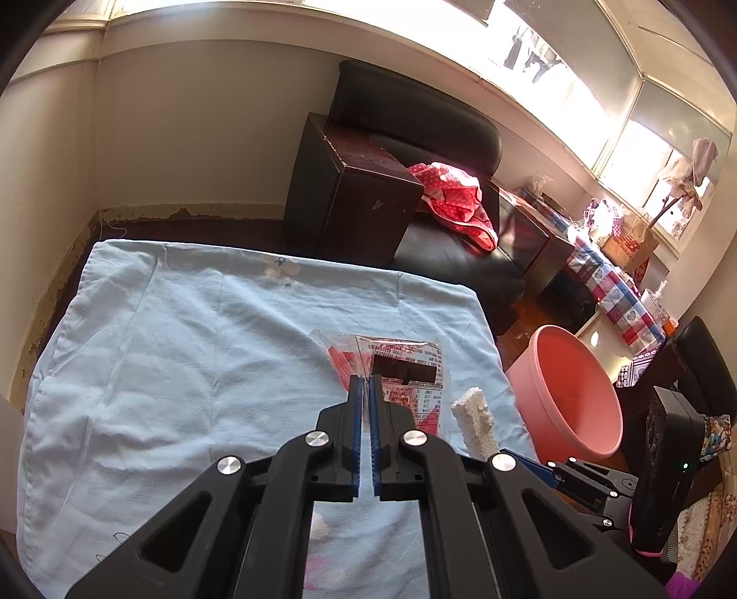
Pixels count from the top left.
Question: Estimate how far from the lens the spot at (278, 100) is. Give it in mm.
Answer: The camera is 828 mm from the spot at (278, 100).

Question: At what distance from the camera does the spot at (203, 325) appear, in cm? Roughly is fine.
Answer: About 24 cm.

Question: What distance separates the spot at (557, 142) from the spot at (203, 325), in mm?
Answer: About 2016 mm.

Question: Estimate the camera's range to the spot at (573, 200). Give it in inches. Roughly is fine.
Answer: Around 68 in.

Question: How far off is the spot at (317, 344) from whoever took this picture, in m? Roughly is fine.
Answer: Its depth is about 0.26 m.

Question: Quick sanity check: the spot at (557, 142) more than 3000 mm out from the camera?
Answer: no

